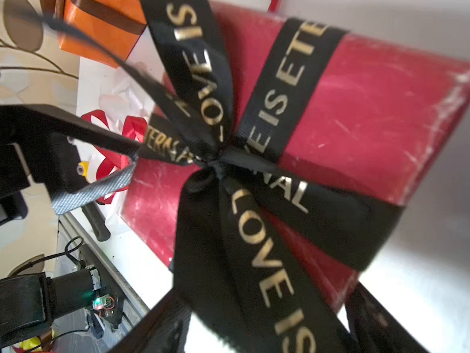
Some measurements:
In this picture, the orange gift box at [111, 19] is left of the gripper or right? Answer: Left
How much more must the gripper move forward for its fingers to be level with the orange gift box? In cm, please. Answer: 29 centimetres
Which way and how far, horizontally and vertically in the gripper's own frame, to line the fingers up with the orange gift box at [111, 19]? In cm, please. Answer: Left: 22 centimetres, then up: 15 centimetres
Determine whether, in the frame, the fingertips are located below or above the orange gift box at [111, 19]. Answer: Below
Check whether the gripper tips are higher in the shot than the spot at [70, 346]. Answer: Yes
